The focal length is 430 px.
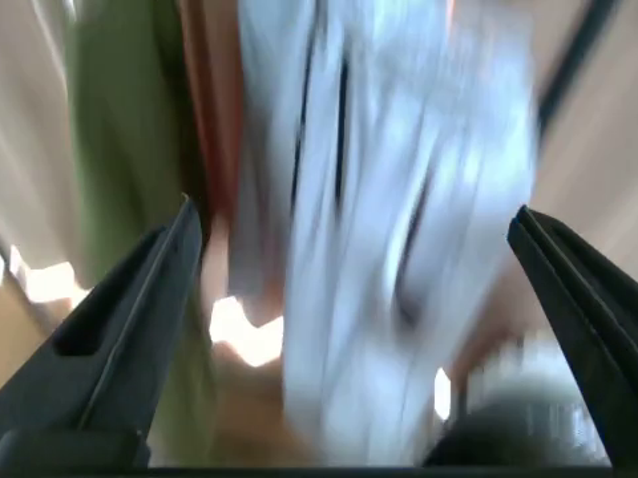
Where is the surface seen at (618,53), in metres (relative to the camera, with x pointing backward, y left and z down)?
(-0.467, -0.329, -0.204)

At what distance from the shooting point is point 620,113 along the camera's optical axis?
518 mm

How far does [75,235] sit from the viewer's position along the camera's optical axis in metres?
0.992

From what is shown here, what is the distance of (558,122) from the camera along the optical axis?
0.532 m

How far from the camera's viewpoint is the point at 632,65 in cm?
47.5

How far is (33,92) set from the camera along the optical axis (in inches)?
25.94

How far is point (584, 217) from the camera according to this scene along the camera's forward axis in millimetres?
648

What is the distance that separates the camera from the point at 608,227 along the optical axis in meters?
0.663

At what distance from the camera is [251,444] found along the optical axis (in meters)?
0.963

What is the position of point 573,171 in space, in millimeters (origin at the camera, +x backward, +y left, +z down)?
(-589, -350, -92)

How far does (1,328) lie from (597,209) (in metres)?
1.294

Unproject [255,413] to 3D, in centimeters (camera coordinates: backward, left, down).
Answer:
(-99.3, 14.5, 40.1)

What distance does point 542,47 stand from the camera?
0.467 m
